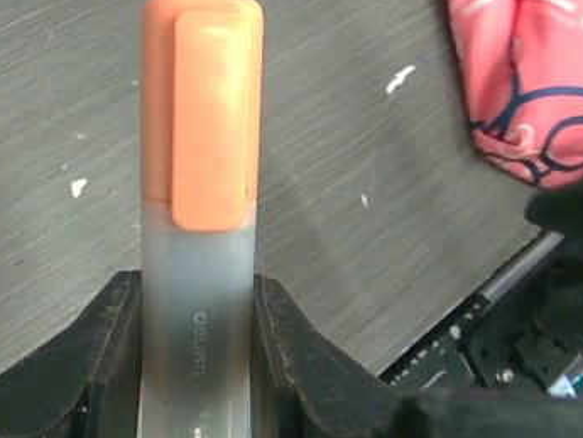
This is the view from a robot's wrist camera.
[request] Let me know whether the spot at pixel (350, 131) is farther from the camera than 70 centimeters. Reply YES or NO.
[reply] NO
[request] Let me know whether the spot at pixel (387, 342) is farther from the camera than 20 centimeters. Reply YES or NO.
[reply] YES
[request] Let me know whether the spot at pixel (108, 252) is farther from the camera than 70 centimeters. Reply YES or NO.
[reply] NO
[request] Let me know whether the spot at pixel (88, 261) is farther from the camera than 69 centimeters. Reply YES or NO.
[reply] NO
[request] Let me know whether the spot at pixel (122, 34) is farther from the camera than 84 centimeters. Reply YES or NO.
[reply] NO
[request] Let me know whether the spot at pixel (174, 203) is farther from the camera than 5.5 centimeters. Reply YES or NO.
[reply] YES
